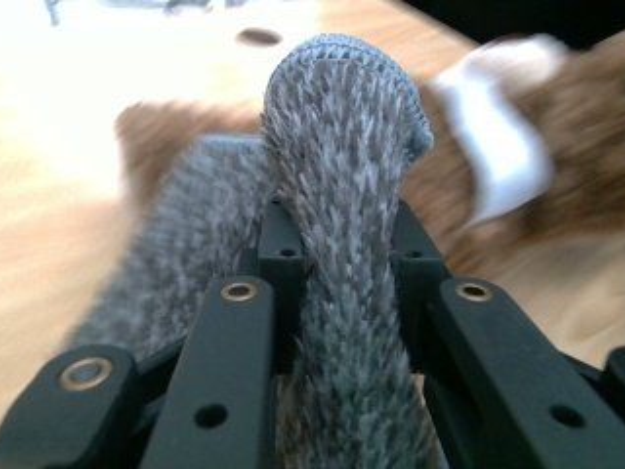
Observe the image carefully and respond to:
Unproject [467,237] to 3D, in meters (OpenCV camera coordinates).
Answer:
(0.075, 0.001, 0.206)

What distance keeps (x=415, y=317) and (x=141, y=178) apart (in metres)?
0.175

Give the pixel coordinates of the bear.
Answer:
(618, 127)

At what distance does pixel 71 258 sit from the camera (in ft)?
0.799

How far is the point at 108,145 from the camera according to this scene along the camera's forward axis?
316 mm

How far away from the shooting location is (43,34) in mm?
415

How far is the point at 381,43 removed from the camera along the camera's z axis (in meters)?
0.510

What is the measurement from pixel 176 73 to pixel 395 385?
39.7 cm

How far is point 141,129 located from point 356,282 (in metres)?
0.169

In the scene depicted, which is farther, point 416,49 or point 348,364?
point 416,49

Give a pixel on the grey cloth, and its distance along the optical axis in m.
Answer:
(342, 165), 0.091 m

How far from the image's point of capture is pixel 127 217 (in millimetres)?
271

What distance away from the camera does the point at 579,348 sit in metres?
0.247

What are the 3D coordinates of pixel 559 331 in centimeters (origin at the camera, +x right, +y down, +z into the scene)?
(14.7, 5.8, 25.3)

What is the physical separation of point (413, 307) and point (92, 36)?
472 mm

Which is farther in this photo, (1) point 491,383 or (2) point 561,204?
(2) point 561,204

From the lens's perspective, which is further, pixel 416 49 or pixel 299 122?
pixel 416 49

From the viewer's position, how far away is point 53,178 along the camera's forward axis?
0.286 metres

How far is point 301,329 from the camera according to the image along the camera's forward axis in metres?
0.084
